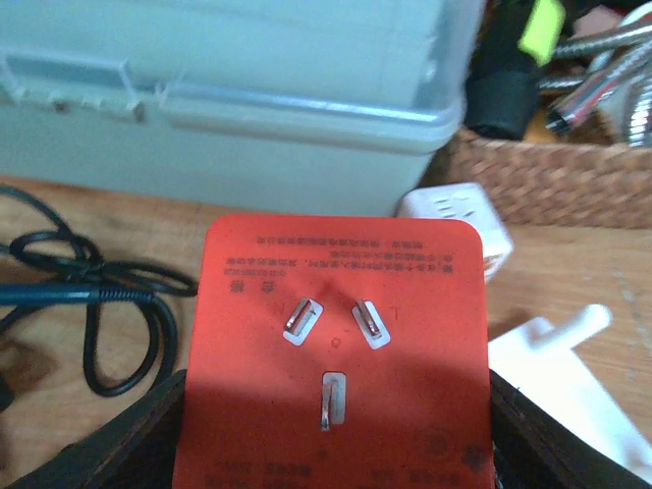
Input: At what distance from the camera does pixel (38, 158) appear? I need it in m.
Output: 0.285
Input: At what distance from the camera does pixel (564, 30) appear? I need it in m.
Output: 0.290
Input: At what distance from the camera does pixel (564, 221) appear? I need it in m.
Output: 0.312
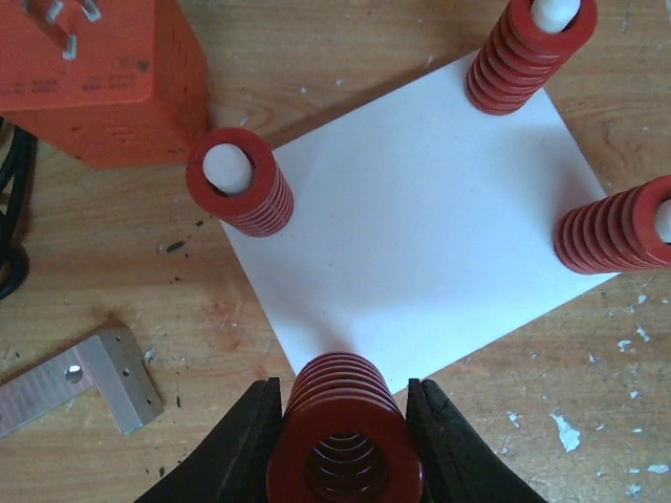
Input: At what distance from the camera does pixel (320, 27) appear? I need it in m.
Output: 0.206
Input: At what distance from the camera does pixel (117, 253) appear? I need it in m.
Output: 0.196
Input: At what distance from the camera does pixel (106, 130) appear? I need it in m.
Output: 0.158
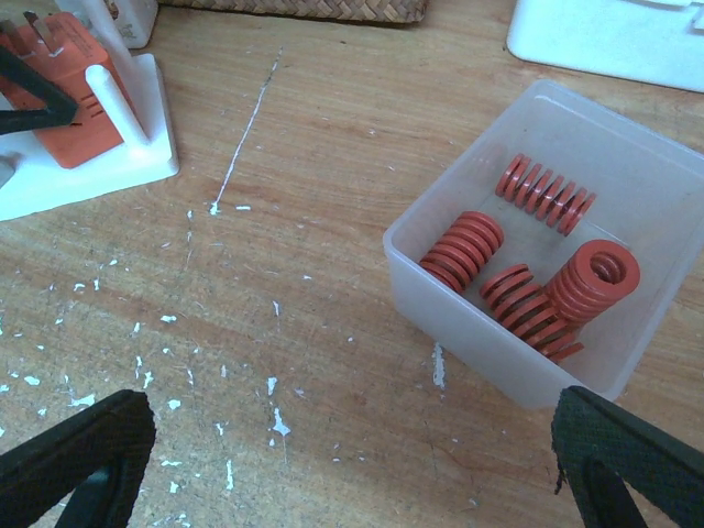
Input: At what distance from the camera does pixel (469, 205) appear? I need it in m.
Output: 0.254
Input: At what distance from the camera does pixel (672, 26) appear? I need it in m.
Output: 0.292
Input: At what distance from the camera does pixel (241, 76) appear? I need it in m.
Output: 0.347
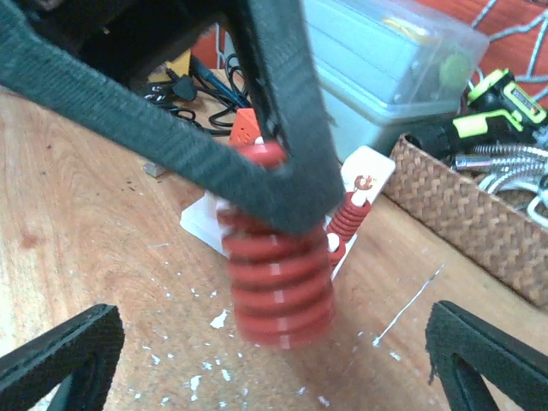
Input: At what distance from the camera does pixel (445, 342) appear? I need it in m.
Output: 0.086
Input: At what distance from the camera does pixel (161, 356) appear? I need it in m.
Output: 0.240
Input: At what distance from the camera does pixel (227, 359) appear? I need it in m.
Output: 0.252
